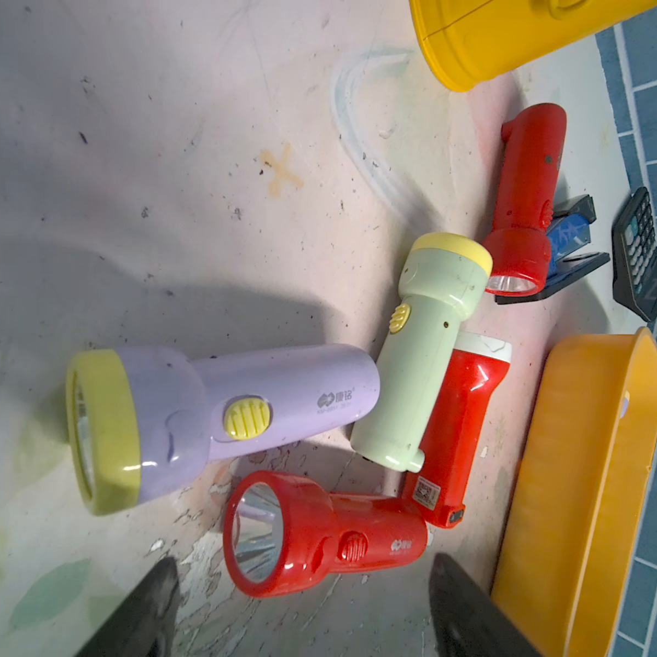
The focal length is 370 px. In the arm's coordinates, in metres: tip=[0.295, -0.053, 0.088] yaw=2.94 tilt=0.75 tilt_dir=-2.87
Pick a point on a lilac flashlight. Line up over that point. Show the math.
Lilac flashlight: at (234, 415)
Going straight down, the gripper lands at: (186, 457)
Gap right in the image ≈ 0.001 m
Gap up in the image ≈ 0.027 m
Image right, in the arm's axes = (cos(yaw), sin(yaw)) = (cos(2.94), sin(2.94)) = (-0.980, 0.200)
Image up, in the arm's axes = (-sin(yaw), cos(yaw)) = (-0.200, -0.980)
Move = gap right · image right + gap up · image up = 0.001 · (-0.980, 0.200) + 0.027 · (-0.200, -0.980) = (-0.006, -0.026) m
New position = tip + move = (0.295, -0.053) + (-0.006, -0.026) = (0.289, -0.079) m
Distance to move = √((-0.006)² + (-0.026)²) = 0.027 m
Lined up before moving (within 0.02 m)? 0.027 ≥ 0.02, so no
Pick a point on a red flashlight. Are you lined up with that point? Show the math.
Red flashlight: at (319, 534)
Going straight down, the gripper lands at: (186, 457)
Gap right in the image ≈ 0.036 m
Gap up in the image ≈ -0.026 m
Image right, in the arm's axes = (cos(yaw), sin(yaw)) = (cos(2.94), sin(2.94)) = (-0.980, 0.200)
Image up, in the arm's axes = (-sin(yaw), cos(yaw)) = (-0.200, -0.980)
Move = gap right · image right + gap up · image up = 0.036 · (-0.980, 0.200) + (-0.026) · (-0.200, -0.980) = (-0.030, 0.033) m
New position = tip + move = (0.295, -0.053) + (-0.030, 0.033) = (0.265, -0.020) m
Distance to move = √((-0.030)² + 0.033²) = 0.045 m
Lined up (within 0.02 m)? 0.045 ≥ 0.02, so no
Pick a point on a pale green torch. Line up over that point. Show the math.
Pale green torch: at (422, 364)
Going straight down, the gripper lands at: (186, 457)
Gap right in the image ≈ 0.115 m
Gap up in the image ≈ 0.028 m
Image right, in the arm's axes = (cos(yaw), sin(yaw)) = (cos(2.94), sin(2.94)) = (-0.980, 0.200)
Image up, in the arm's axes = (-sin(yaw), cos(yaw)) = (-0.200, -0.980)
Move = gap right · image right + gap up · image up = 0.115 · (-0.980, 0.200) + 0.028 · (-0.200, -0.980) = (-0.118, -0.004) m
New position = tip + move = (0.295, -0.053) + (-0.118, -0.004) = (0.177, -0.057) m
Distance to move = √((-0.118)² + (-0.004)²) = 0.118 m
Lined up before moving (within 0.02 m)? 0.118 ≥ 0.02, so no
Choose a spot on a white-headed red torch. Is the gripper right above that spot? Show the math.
White-headed red torch: at (455, 432)
Going straight down, the gripper lands at: (186, 457)
Gap right in the image ≈ 0.158 m
Gap up in the image ≈ -0.019 m (as if seen from straight overhead; perspective puts the point's pixel above the landing spot)
Image right, in the arm's axes = (cos(yaw), sin(yaw)) = (cos(2.94), sin(2.94)) = (-0.980, 0.200)
Image up, in the arm's axes = (-sin(yaw), cos(yaw)) = (-0.200, -0.980)
Move = gap right · image right + gap up · image up = 0.158 · (-0.980, 0.200) + (-0.019) · (-0.200, -0.980) = (-0.151, 0.050) m
New position = tip + move = (0.295, -0.053) + (-0.151, 0.050) = (0.144, -0.003) m
Distance to move = √((-0.151)² + 0.050²) = 0.159 m
Lined up (within 0.02 m)? 0.159 ≥ 0.02, so no
